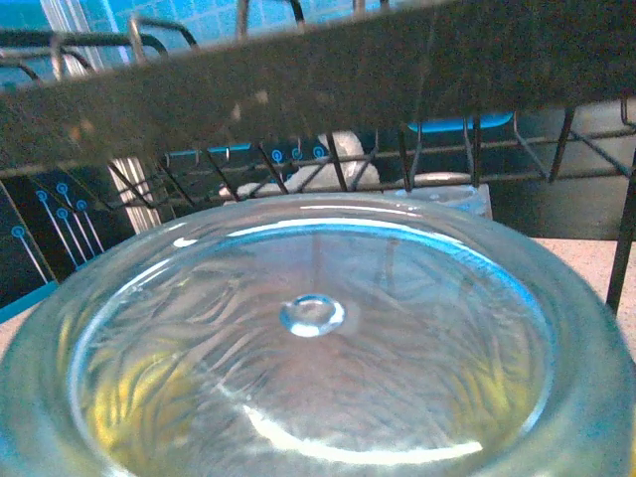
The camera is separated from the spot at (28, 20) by 605 millimeters.
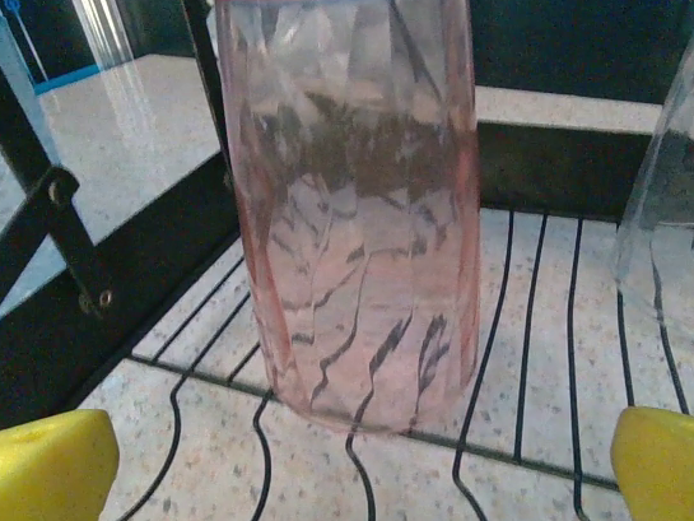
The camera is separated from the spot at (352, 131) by 118 millimeters.
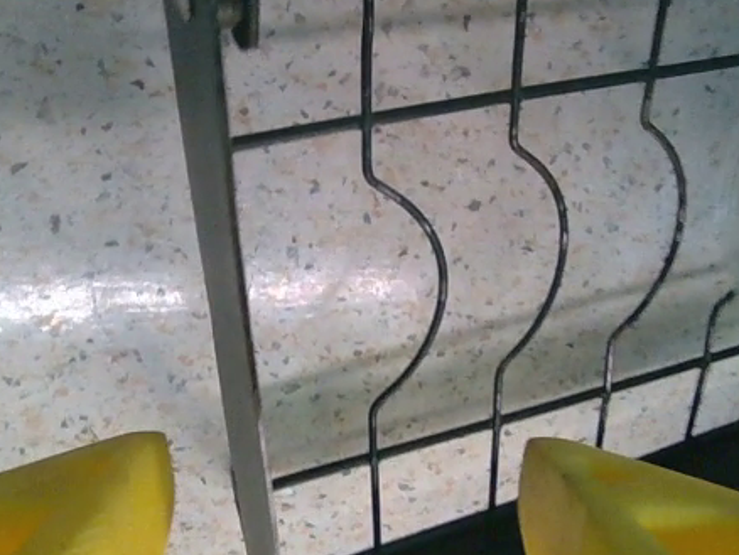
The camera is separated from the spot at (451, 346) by 198 millimeters.
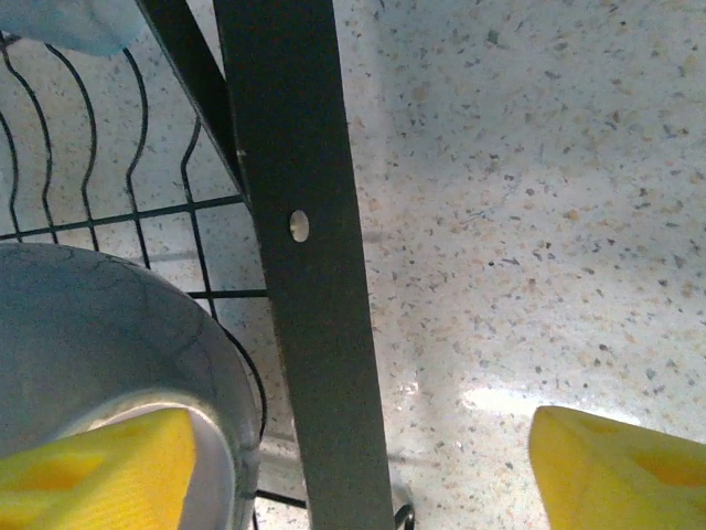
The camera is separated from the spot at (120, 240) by 236 millimeters.
